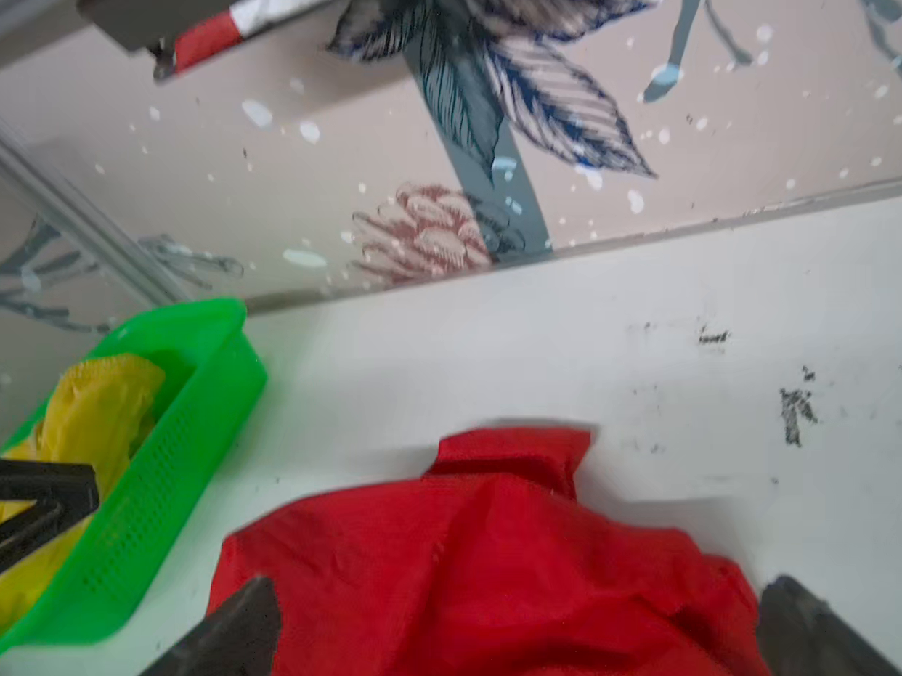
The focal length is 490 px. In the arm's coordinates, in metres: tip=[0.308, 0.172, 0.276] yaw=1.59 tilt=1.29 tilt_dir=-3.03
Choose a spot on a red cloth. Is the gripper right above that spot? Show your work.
Red cloth: at (497, 626)
Going straight down, the gripper lands: below the image
Offset right in the image: about -0.087 m
Offset up in the image: about 0.064 m
Image right, in the arm's axes = (cos(yaw), sin(yaw)) = (cos(1.59), sin(1.59)) = (-0.019, 1.000)
Image up, in the arm's axes = (-sin(yaw), cos(yaw)) = (-1.000, -0.019)
Move = offset right * image right + offset up * image up = -0.087 * (-0.019, 1.000) + 0.064 * (-1.000, -0.019) = (-0.062, -0.088) m
Target = tip + move = (0.308, 0.172) + (-0.062, -0.088) = (0.246, 0.084) m
Distance to move = sqrt((-0.062)^2 + (-0.088)^2) = 0.108 m
Lined up (within 0.02 m)? 0.108 >= 0.02, so no
